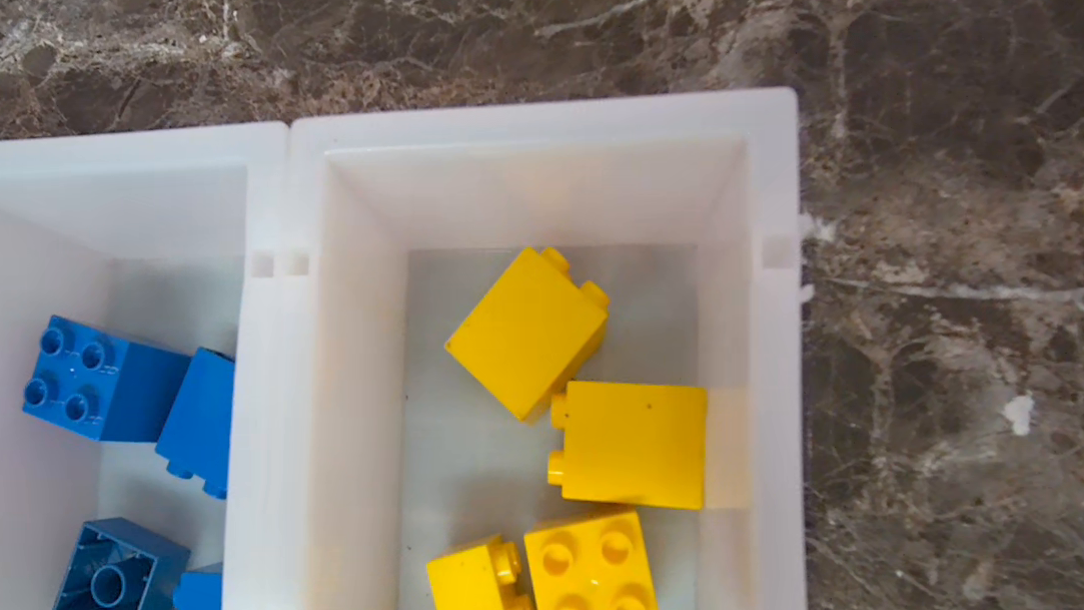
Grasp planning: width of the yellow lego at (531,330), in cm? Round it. 4 centimetres
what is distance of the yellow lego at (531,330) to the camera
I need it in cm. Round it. 20 centimetres
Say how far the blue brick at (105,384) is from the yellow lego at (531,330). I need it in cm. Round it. 14 centimetres
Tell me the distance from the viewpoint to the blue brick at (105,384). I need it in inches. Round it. 9 inches
